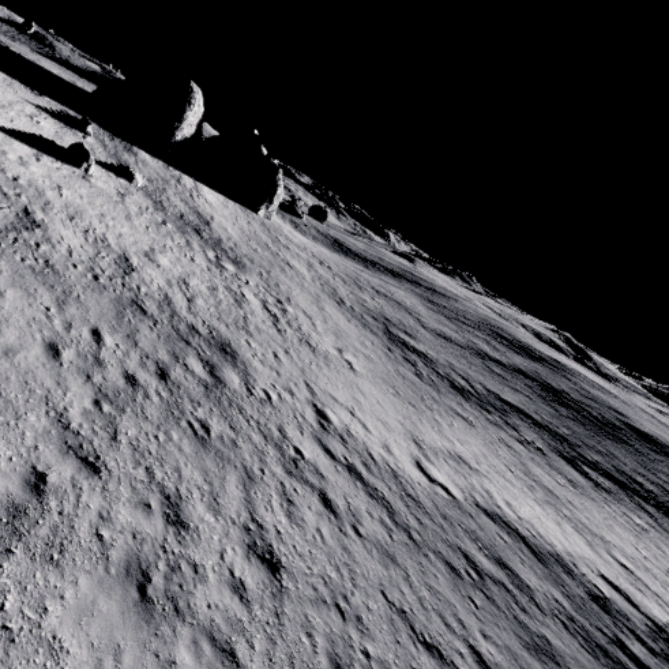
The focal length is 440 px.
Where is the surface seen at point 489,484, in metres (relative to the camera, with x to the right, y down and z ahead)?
(6.72, 6.47, 20.53)

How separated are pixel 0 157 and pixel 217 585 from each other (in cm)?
1842

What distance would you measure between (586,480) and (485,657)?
21185mm

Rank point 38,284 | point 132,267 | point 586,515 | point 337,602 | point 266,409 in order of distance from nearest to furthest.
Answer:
point 337,602 < point 38,284 < point 266,409 < point 132,267 < point 586,515

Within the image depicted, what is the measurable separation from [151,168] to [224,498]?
29.3 m

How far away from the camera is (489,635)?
1183cm

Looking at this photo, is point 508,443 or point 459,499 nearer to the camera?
point 459,499

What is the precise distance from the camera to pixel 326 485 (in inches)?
513

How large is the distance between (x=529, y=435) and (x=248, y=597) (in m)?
26.9

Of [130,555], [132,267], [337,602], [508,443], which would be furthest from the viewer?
[508,443]

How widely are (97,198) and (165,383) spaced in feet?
43.8

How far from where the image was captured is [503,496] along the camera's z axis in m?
20.2

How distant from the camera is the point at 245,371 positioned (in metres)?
15.9

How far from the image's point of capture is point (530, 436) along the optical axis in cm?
3087

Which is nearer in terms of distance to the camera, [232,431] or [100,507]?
[100,507]

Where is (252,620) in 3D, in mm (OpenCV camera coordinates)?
(-1486, 5003, 8077)

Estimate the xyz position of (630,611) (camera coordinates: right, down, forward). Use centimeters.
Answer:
(1032, 963, 1730)

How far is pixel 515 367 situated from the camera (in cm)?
4972

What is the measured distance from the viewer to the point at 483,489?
1958 cm

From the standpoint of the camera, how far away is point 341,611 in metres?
9.56

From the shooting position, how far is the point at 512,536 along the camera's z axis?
17.4m

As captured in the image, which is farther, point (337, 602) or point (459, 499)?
point (459, 499)

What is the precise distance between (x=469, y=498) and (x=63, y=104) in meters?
34.6
